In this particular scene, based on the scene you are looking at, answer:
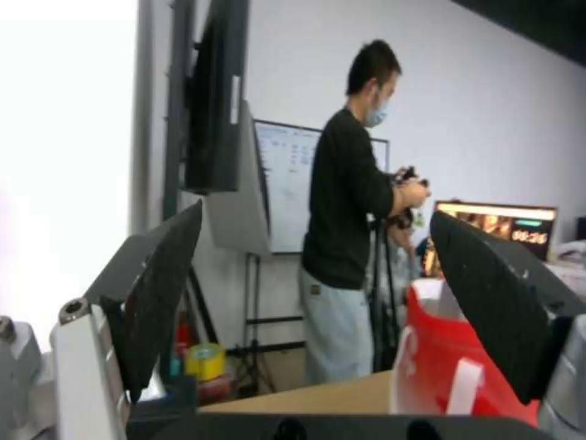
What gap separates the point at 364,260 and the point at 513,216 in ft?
2.417

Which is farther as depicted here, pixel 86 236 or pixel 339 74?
pixel 339 74

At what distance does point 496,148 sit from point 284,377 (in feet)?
11.105

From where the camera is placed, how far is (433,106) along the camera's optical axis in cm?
349.0

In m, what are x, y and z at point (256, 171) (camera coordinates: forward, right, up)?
(1.821, -0.219, 0.222)

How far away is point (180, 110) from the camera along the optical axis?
30.88 inches

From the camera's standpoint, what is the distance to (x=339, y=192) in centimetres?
136.1

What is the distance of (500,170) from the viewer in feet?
12.362

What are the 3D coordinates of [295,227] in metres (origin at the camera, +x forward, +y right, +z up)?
(2.984, 0.028, -0.059)

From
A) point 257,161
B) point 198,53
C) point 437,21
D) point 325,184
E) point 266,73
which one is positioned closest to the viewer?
point 198,53

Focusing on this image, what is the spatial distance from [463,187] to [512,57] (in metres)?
1.487

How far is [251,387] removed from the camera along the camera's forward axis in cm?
243.0

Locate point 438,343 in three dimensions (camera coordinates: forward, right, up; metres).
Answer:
(0.436, 0.217, -0.138)

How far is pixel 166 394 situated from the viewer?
22.04 inches

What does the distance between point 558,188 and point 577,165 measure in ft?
1.475

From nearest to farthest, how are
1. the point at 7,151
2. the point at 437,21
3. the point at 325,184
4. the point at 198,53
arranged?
the point at 7,151 < the point at 198,53 < the point at 325,184 < the point at 437,21

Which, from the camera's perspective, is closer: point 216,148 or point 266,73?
point 216,148

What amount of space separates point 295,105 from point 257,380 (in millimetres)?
2004

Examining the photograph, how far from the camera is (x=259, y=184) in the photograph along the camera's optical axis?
6.134 feet

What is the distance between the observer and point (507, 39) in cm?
376.1

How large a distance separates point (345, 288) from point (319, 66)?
7.366 ft

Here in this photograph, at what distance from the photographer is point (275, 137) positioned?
2.873 metres

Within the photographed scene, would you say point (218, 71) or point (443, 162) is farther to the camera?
point (443, 162)
